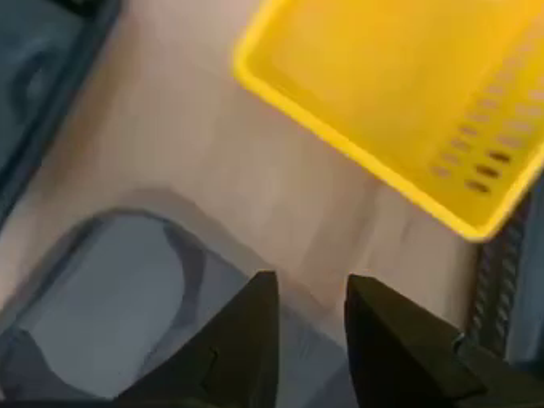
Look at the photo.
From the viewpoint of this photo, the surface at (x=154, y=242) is 22.6 cm away.
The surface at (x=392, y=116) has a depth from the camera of 23.3 cm.
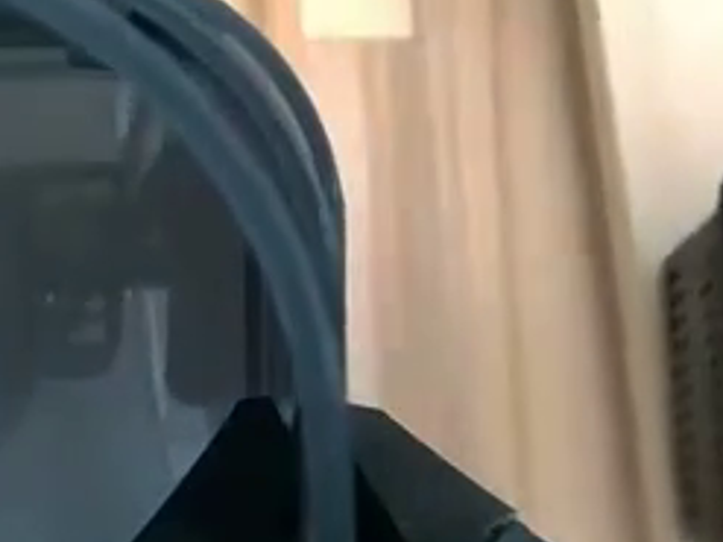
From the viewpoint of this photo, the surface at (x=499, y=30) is 37.3 cm away.
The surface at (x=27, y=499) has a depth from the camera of 16.0 cm.
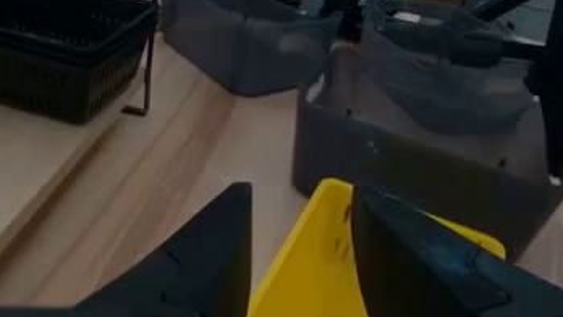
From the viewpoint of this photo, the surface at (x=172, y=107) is 50.9 cm away.
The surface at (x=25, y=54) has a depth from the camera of 34.2 cm.
